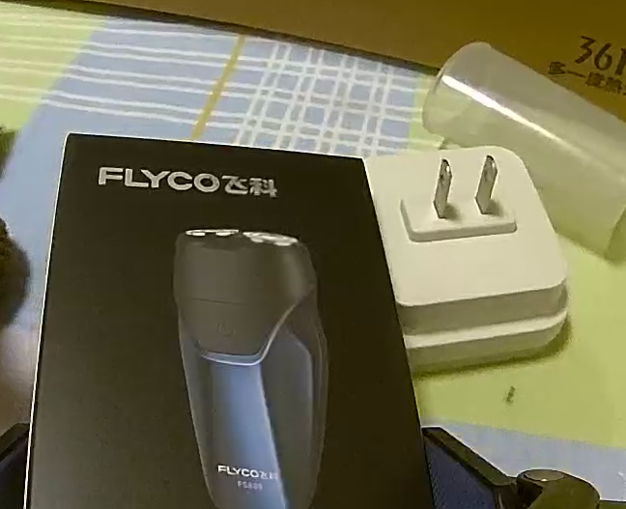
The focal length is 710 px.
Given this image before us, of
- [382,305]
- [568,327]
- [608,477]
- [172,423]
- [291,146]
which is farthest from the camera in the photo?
[291,146]

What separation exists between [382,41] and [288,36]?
0.04 meters

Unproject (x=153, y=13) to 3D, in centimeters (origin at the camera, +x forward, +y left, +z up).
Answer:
(30.5, 6.9, 10.8)

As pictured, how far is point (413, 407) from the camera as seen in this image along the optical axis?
0.13 meters

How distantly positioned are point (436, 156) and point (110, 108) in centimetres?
13.0

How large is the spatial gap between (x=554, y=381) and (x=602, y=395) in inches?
0.59

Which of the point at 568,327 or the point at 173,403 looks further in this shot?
the point at 568,327

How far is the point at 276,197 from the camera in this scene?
0.15m

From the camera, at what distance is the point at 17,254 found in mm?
222

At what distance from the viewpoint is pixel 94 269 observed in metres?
0.13

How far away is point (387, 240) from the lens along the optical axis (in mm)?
192

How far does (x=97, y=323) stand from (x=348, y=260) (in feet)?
0.17

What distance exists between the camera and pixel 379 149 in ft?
0.83

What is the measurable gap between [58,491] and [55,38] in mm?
245

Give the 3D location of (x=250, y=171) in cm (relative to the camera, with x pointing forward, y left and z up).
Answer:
(15.7, 1.3, 1.8)

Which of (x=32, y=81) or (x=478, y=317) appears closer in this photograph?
(x=478, y=317)

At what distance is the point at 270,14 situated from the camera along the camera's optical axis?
0.914ft

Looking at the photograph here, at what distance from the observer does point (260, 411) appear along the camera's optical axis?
0.397 feet

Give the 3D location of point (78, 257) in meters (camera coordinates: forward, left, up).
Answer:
(0.132, 0.044, 0.000)

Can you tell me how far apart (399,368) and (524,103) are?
0.12m

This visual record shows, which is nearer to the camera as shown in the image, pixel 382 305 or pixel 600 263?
pixel 382 305

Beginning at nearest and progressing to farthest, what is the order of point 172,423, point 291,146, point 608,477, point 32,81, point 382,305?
point 172,423
point 382,305
point 608,477
point 291,146
point 32,81

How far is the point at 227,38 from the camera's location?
293 millimetres
